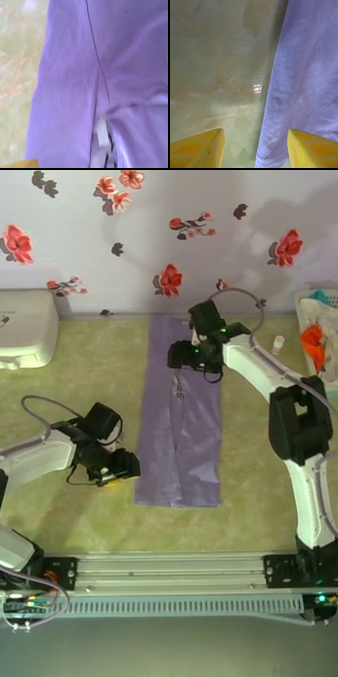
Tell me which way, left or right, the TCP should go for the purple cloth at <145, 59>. right
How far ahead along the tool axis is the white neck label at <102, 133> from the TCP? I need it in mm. 77 millimetres
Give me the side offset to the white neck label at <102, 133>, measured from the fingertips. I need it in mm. left by 2 millimetres
